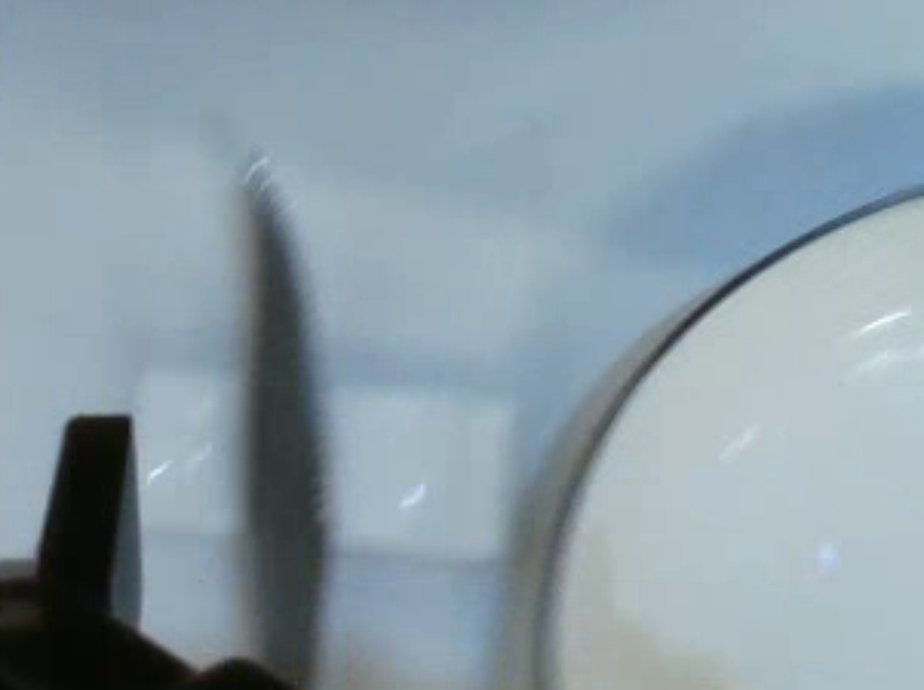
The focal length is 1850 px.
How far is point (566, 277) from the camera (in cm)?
36.6
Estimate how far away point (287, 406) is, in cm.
35.6
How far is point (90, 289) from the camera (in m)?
0.383
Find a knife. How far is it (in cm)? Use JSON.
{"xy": [280, 449], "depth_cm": 35.4}
